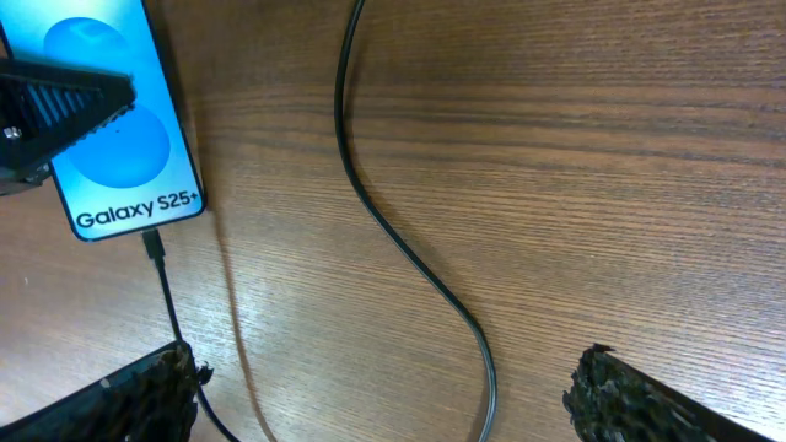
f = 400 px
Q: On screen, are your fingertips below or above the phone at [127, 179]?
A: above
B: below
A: B
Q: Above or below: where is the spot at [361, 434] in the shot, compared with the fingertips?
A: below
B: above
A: A
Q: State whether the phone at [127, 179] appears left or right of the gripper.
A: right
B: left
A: B
